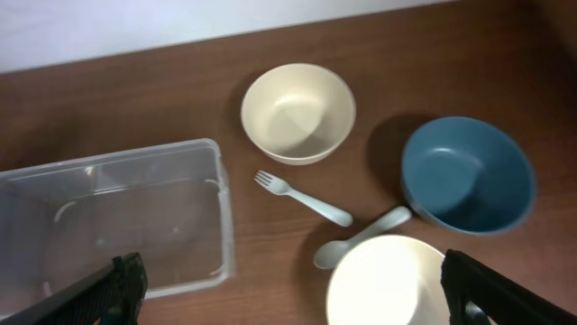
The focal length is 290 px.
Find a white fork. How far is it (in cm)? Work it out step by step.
Pixel: (277, 186)
Opposite edges: (256, 175), (351, 223)
Span in the image = √((351 - 256)² + (223 - 175)²) = 106 px
True span ≈ 16.3 cm
Distance from the camera = focal length · true span / span in the image = 290 · 16.3 / 106 = 44.6 cm
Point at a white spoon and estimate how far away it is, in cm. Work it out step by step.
Pixel: (329, 254)
Opposite edges: (315, 264), (405, 207)
Span in the image = √((405 - 315)² + (264 - 207)²) = 107 px
True span ≈ 15.8 cm
Distance from the camera = focal length · true span / span in the image = 290 · 15.8 / 107 = 42.8 cm
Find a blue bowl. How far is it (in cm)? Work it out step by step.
Pixel: (470, 183)
Opposite edges: (469, 118), (469, 232)
Span in the image = 232 - 118 = 114 px
True span ≈ 16.3 cm
Distance from the camera = focal length · true span / span in the image = 290 · 16.3 / 114 = 41.5 cm
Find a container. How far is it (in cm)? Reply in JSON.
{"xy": [96, 208], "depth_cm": 46.7}
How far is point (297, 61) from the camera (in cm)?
56.9
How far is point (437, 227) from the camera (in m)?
0.424
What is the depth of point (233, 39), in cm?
60.3
